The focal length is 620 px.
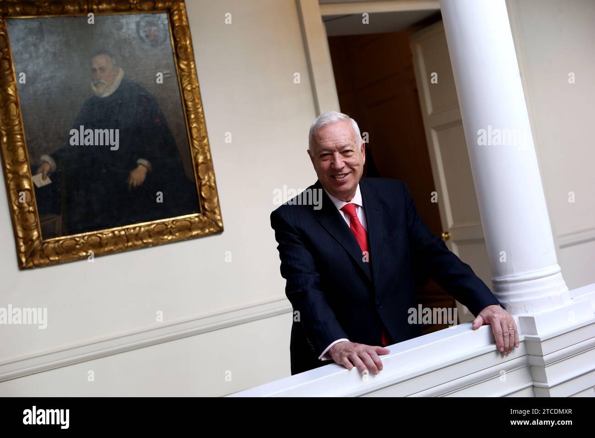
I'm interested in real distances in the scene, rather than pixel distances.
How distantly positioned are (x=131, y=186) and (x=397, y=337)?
2289 mm

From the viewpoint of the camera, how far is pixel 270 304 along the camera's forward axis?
14.2 feet

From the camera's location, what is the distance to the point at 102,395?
387cm

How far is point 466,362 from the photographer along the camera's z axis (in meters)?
2.23

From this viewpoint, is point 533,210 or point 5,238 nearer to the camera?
point 533,210

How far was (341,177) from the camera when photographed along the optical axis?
2426mm

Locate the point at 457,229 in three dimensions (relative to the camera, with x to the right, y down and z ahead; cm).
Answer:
(143, 10, 552)

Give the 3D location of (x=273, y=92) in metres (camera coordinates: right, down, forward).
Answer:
(-0.18, -0.93, 4.54)

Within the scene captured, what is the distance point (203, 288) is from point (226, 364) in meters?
0.53

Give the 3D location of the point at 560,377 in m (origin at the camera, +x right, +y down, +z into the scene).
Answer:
(1.02, 0.62, 2.40)

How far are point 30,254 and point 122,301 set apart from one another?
63cm

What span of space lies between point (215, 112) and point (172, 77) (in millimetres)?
375

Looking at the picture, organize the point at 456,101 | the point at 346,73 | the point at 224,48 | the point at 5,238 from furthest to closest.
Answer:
the point at 346,73 → the point at 456,101 → the point at 224,48 → the point at 5,238

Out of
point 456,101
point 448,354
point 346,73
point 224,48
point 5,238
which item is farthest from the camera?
point 346,73

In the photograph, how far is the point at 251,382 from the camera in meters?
4.22

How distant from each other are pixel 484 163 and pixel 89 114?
2.59 meters

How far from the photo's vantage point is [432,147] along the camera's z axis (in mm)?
5672

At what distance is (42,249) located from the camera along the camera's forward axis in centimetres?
379

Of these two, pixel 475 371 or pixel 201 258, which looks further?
pixel 201 258

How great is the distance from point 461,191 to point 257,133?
203 centimetres

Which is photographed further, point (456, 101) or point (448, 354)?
point (456, 101)

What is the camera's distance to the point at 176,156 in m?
4.21

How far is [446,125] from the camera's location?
5.50m
